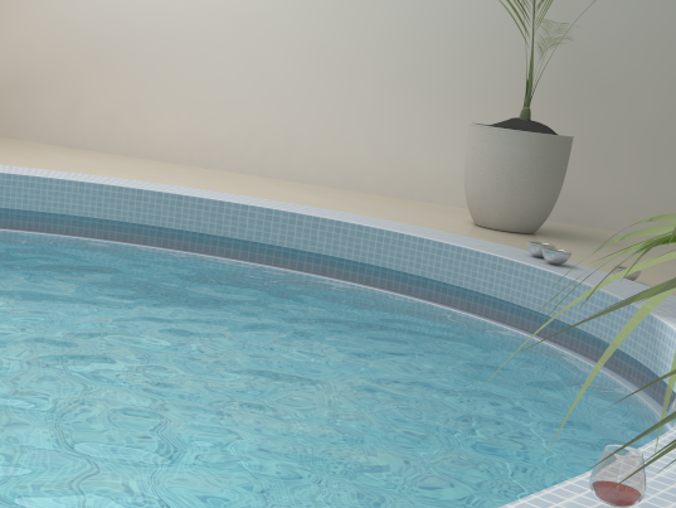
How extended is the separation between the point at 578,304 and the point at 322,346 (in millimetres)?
1221

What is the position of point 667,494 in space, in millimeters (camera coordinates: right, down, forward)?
(676, 495, 2341)

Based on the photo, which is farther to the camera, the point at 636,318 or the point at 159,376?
the point at 159,376

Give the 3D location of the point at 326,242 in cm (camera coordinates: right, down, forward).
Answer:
(-6, -6, 613)

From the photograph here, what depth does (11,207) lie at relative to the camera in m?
6.26

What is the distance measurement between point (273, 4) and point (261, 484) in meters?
6.09

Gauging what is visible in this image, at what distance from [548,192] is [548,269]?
1928mm

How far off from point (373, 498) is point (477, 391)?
1332 millimetres

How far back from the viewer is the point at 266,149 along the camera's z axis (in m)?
8.67

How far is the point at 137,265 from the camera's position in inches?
228

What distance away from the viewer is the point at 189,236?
643 centimetres

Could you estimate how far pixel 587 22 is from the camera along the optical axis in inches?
315

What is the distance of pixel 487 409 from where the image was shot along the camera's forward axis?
159 inches

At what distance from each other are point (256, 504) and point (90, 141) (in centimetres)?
662

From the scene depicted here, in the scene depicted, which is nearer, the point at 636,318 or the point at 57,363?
the point at 636,318

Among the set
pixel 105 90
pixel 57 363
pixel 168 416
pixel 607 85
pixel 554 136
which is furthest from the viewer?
pixel 105 90

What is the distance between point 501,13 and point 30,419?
577 centimetres

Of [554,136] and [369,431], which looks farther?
[554,136]

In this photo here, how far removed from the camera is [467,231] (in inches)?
276

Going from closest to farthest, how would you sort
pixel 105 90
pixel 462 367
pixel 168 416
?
1. pixel 168 416
2. pixel 462 367
3. pixel 105 90

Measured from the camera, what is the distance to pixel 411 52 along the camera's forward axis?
328 inches

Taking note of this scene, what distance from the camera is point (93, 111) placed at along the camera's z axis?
897 cm

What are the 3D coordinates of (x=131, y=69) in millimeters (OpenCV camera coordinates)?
(-1647, -1467, 8854)
